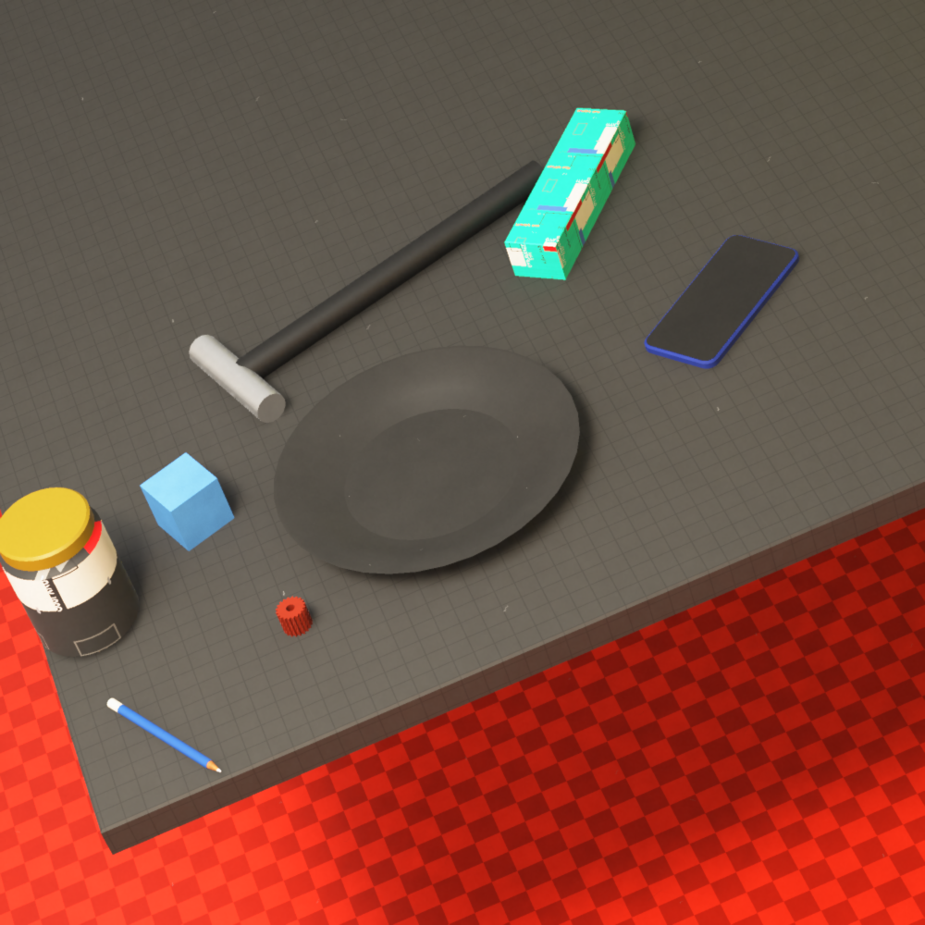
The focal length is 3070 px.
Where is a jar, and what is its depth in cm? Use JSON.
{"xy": [67, 572], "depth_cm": 229.8}
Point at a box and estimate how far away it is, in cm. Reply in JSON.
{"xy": [570, 193], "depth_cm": 254.9}
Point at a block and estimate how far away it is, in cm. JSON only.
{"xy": [187, 501], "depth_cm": 239.4}
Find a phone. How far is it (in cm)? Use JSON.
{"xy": [721, 302], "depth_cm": 245.3}
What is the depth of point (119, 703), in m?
2.311
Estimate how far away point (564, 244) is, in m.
2.524
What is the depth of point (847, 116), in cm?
259.0
